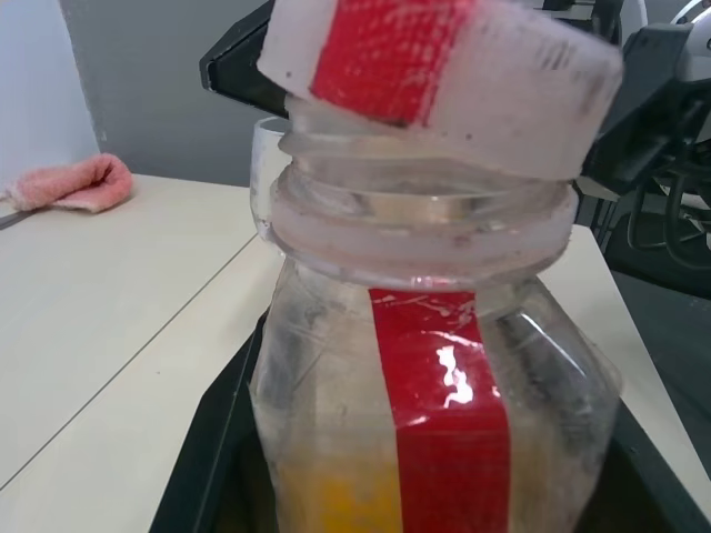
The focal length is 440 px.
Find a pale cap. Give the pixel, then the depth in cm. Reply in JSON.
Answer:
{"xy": [446, 78], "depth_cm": 6.2}

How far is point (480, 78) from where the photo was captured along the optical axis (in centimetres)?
6.2

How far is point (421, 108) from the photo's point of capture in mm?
64

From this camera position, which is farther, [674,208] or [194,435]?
[674,208]

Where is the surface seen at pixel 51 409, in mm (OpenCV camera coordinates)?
(-192, 90, 273)

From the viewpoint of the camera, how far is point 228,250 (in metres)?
0.456

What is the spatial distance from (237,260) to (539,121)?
0.400 meters

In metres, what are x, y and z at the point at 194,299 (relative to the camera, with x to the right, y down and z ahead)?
(-0.139, 0.027, 0.379)

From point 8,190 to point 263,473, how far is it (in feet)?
2.044

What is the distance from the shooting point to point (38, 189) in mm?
525

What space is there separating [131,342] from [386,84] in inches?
13.00

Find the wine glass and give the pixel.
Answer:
[262, 177]

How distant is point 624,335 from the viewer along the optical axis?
35.1 cm

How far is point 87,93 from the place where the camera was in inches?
26.53

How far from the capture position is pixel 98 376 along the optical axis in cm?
29.8

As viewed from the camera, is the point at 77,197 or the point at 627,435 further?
the point at 77,197

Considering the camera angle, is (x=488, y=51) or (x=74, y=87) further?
(x=74, y=87)

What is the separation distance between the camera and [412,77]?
0.204 feet

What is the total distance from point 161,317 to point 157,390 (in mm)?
86
